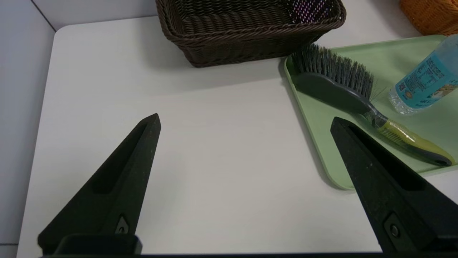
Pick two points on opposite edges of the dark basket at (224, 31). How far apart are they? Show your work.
Physical span ≈ 25.6 cm
Edges: (164, 33), (324, 33)
Span in pixels = 324 − 164 = 160 px
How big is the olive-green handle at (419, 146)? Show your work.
Physical span ≈ 11.5 cm
Edges: (383, 125), (452, 165)
Span in pixels = √((452 − 383)² + (165 − 125)²) = 80 px
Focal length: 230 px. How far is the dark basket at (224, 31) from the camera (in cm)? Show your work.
Distance from the camera = focal length × physical span / span in pixels = 230 × 25.6 / 160 = 36.8 cm
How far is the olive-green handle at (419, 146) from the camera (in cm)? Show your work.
Distance from the camera = focal length × physical span / span in pixels = 230 × 11.5 / 80 = 33.1 cm
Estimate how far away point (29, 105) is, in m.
0.364
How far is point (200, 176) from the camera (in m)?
0.340
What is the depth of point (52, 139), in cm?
35.6
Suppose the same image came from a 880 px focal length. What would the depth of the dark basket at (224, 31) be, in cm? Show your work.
Distance from the camera = focal length × physical span / span in pixels = 880 × 25.6 / 160 = 140.8 cm
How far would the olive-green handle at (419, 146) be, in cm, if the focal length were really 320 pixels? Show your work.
Distance from the camera = focal length × physical span / span in pixels = 320 × 11.5 / 80 = 46.0 cm
